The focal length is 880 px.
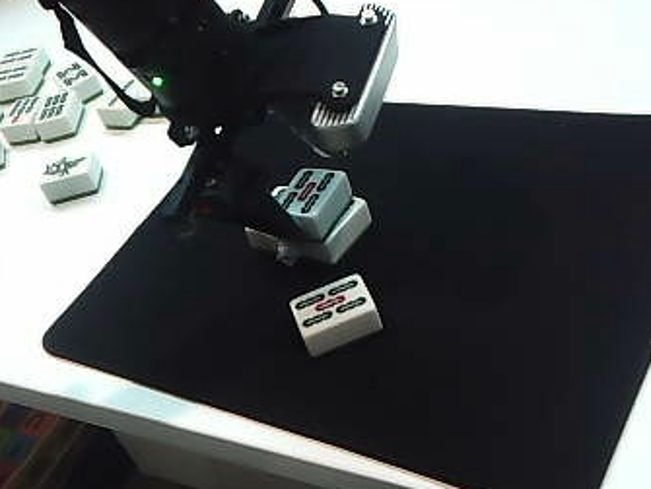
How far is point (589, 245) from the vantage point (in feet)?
1.660

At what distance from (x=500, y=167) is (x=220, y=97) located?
0.204 meters

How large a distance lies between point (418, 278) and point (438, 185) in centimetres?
8.6

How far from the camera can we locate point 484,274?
0.511m

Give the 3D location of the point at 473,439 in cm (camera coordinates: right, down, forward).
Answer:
(7.2, 9.5, 43.1)

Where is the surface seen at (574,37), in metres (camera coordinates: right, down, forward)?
(0.178, -0.148, 0.669)

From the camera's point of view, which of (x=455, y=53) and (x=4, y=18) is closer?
(x=455, y=53)

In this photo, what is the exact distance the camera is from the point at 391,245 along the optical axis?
550mm

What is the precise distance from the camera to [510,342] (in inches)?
18.48

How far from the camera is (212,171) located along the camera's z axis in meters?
0.464

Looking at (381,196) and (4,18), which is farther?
(4,18)

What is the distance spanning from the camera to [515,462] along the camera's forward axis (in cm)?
41.5

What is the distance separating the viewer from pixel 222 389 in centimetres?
50.1

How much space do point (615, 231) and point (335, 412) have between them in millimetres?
187

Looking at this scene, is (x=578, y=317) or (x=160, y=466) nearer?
(x=578, y=317)

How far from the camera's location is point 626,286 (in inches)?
18.79

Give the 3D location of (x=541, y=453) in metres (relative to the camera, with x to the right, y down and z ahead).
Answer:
(0.100, 0.098, 0.416)

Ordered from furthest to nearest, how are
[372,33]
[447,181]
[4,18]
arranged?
1. [4,18]
2. [447,181]
3. [372,33]

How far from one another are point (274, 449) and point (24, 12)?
0.757 m

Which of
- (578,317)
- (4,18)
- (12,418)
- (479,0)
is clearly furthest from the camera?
(12,418)

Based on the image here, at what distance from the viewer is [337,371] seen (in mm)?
487

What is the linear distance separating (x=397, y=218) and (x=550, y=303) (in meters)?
0.124

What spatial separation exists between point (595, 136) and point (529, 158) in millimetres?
41
